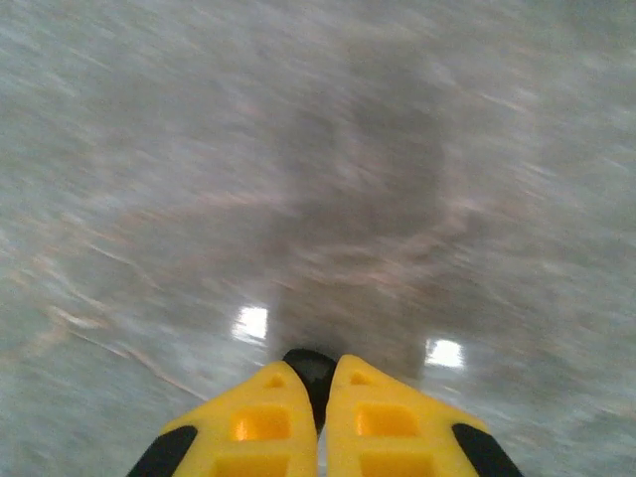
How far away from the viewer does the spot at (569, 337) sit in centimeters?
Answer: 8.7
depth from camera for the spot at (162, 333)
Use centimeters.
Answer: 10.1
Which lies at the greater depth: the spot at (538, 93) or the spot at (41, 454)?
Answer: spot at (41, 454)
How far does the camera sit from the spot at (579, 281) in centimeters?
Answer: 8.3
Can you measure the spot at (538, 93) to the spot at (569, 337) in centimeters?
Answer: 5.4
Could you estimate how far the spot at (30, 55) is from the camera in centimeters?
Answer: 8.4
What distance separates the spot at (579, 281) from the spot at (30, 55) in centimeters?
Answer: 13.0
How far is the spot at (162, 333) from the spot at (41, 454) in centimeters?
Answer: 6.6
